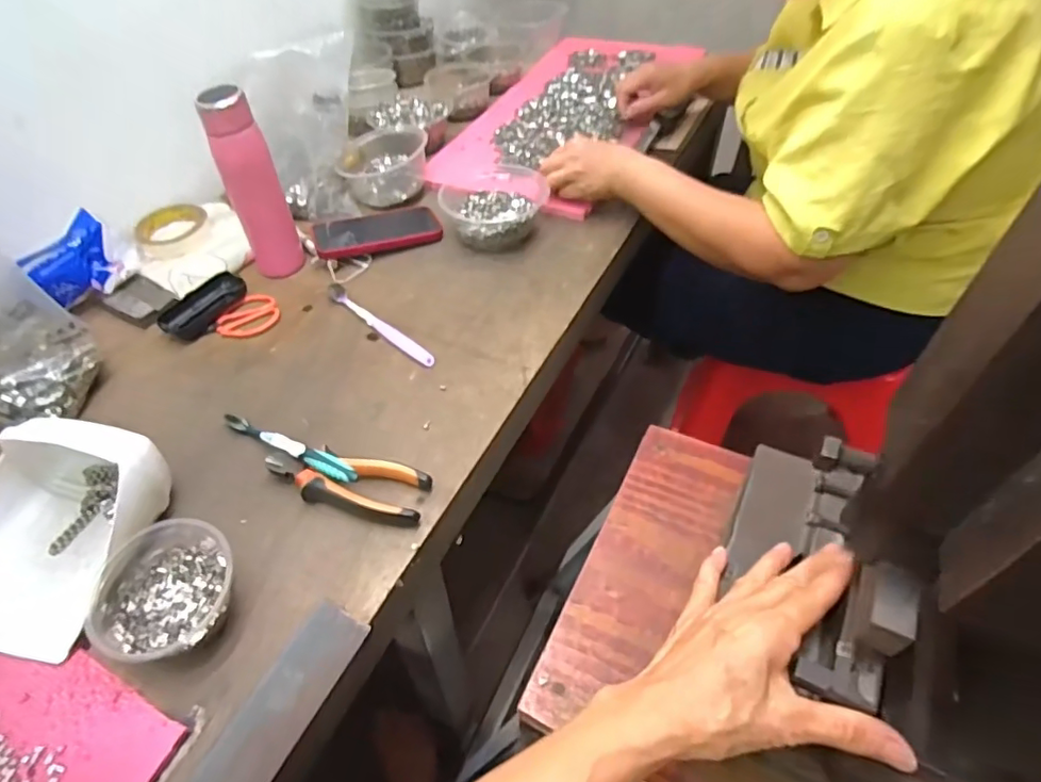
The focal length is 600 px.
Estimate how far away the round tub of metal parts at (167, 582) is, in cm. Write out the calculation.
Edge pixels: (92, 601), (230, 601)
True span across the view ≈ 10.9 cm
Apparent span = 230 - 92 = 138 px
Distance from the camera = focal length × true span / apparent span = 600 × 10.9 / 138 = 47.4 cm
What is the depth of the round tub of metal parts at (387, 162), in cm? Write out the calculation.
Edge pixels: (336, 167), (424, 167)
True span across the view ≈ 12.8 cm
Apparent span = 424 - 336 = 88 px
Distance from the camera = focal length × true span / apparent span = 600 × 12.8 / 88 = 87.3 cm
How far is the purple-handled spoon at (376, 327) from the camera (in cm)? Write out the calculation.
Edge pixels: (329, 286), (433, 365)
True span across the view ≈ 15.0 cm
Apparent span = √((433 - 329)² + (365 - 286)²) = 131 px
Distance from the camera = focal length × true span / apparent span = 600 × 15.0 / 131 = 68.7 cm
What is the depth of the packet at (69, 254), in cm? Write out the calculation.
Edge pixels: (33, 281), (102, 223)
True span across the view ≈ 10.8 cm
Apparent span = √((102 - 33)² + (281 - 223)²) = 90 px
Distance from the camera = focal length × true span / apparent span = 600 × 10.8 / 90 = 72.0 cm
